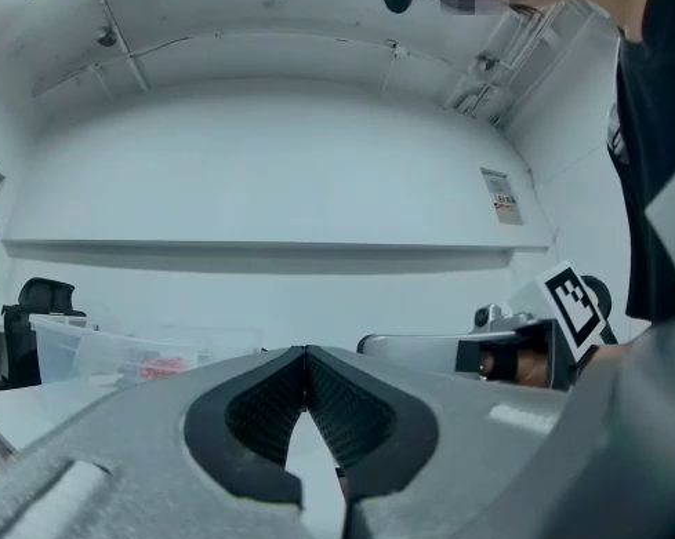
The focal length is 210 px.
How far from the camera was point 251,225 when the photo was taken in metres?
1.103

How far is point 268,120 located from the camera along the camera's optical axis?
1271 mm

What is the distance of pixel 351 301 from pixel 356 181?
0.783 metres

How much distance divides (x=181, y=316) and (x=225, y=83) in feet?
6.563

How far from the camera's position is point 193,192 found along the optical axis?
105.8cm

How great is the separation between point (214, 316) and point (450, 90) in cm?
288.6

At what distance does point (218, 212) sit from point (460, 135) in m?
2.276

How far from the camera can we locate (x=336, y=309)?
1269 mm

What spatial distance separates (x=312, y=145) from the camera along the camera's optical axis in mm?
1301

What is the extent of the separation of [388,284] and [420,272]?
0.268 metres

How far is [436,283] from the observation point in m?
1.460

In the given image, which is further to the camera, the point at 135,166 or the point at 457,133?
the point at 457,133

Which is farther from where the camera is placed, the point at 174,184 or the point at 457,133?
the point at 457,133

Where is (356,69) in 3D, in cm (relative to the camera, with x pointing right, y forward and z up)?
(24.3, 142.0, 181.5)

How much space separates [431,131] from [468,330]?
66.98 inches

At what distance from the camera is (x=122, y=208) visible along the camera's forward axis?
0.917m

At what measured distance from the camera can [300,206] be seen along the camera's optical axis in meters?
1.192

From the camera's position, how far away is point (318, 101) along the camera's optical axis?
4.636 feet

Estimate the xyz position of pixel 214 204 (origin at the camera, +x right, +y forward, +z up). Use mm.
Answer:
(-732, 1075, 382)

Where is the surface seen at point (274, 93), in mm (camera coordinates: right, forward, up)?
(-501, 1344, 1498)
